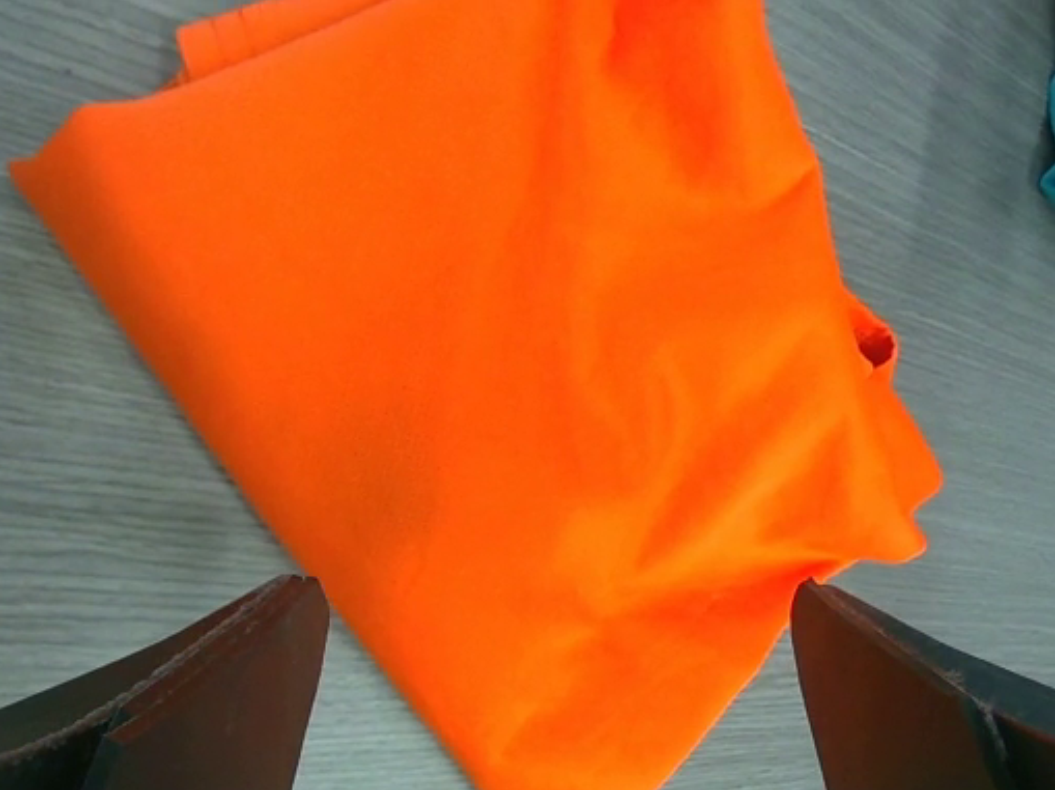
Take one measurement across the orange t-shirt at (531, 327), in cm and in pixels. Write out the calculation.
True size: about 18.5 cm
Edges: (269, 523), (799, 128)
Size in the image = sqrt((799 - 269)^2 + (523 - 128)^2) = 661 px
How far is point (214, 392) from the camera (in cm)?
18.4
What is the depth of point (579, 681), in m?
0.241
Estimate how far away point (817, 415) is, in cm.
24.8
